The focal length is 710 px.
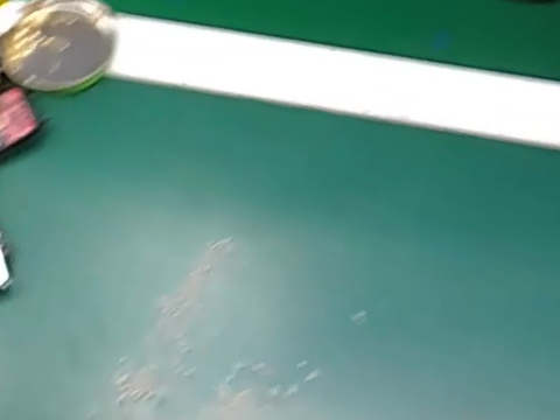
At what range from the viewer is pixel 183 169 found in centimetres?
38.5

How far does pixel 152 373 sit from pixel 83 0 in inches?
8.71

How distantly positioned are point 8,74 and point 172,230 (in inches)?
5.19

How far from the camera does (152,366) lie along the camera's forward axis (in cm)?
34.9

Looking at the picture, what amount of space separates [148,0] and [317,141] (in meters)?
0.153

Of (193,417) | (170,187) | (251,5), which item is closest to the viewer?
(193,417)

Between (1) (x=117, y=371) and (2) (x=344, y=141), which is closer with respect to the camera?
(1) (x=117, y=371)

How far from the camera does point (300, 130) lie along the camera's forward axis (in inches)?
16.02

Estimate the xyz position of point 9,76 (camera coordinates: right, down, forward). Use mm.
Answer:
(-154, -76, 388)

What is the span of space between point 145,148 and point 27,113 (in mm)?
68

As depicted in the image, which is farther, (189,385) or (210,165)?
(210,165)

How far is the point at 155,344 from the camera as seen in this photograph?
1.159 ft

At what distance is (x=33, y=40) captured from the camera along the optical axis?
1.312ft

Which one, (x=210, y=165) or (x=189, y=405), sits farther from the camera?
(x=210, y=165)

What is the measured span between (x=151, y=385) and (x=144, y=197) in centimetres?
9.6

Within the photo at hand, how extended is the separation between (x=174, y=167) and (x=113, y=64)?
0.076 metres

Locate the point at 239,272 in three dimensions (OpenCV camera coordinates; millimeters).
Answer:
(-21, 32, 373)

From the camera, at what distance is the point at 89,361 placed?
0.349 metres

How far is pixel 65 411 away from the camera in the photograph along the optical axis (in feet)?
1.111

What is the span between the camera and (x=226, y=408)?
1.142ft

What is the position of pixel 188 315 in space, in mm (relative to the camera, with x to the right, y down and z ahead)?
(-46, 52, 360)

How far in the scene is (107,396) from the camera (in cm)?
34.3

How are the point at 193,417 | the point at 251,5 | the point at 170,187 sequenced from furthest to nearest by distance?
the point at 251,5 > the point at 170,187 > the point at 193,417
